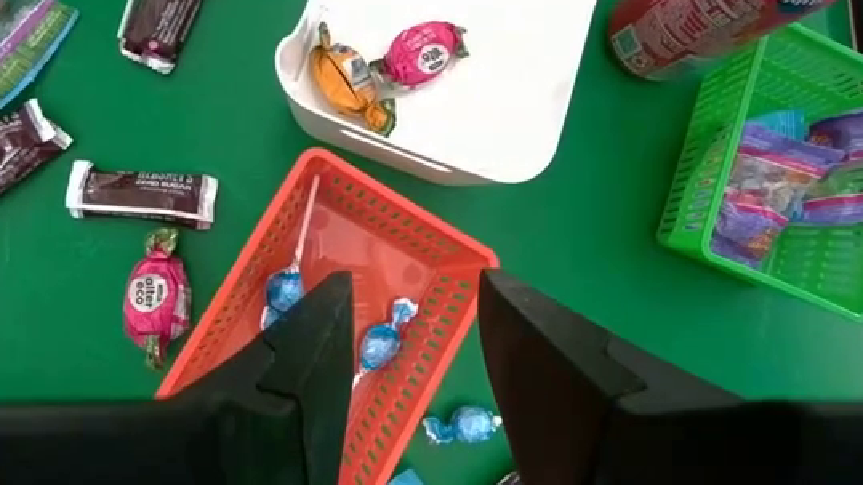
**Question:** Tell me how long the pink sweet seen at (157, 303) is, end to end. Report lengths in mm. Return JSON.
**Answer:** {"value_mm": 72}

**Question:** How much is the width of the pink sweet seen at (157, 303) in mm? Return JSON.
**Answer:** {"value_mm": 33}

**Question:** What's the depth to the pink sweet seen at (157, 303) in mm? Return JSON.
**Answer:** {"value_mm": 272}

